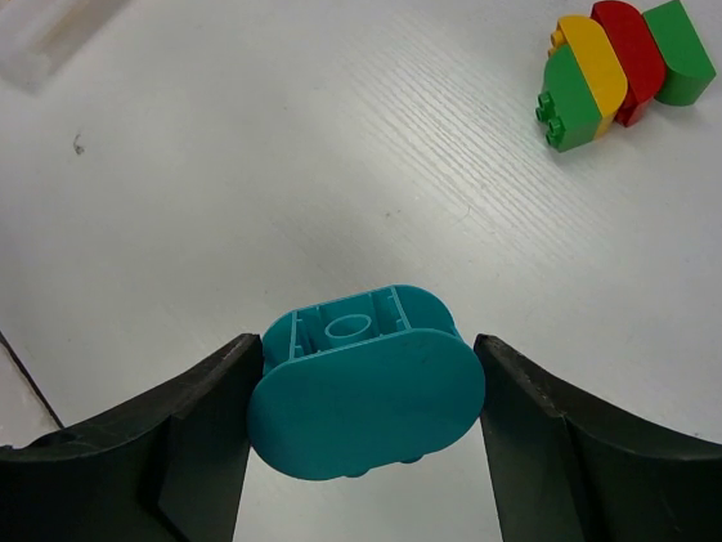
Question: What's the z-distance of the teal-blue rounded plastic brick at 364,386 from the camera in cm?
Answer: 12.7 cm

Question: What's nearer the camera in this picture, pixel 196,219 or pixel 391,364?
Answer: Pixel 391,364

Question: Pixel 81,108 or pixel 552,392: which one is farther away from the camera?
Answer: Pixel 81,108

